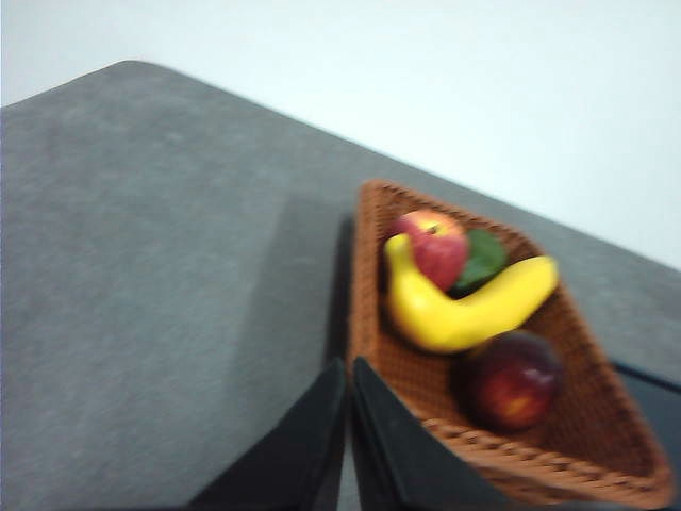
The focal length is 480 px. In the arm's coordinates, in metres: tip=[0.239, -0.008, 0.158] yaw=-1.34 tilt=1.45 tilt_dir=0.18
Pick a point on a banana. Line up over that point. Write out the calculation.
Banana: pixel (441, 324)
Where the gripper would land: below the picture
Offset right in the picture ≈ 0.097 m
Offset up in the picture ≈ 0.174 m
Picture right, in the arm's axes = (cos(yaw), sin(yaw)) = (cos(-1.34), sin(-1.34)) = (0.229, -0.973)
Picture up, in the arm's axes = (-sin(yaw), cos(yaw)) = (0.973, 0.229)
Move = offset right * picture right + offset up * picture up = 0.097 * (0.229, -0.973) + 0.174 * (0.973, 0.229) = (0.192, -0.055) m
New position = tip + move = (0.239, -0.008) + (0.192, -0.055) = (0.431, -0.063) m
Distance to move = sqrt(0.192^2 + (-0.055)^2) = 0.200 m
Lined up before the move (within 0.02 m)? 0.200 >= 0.02, so no
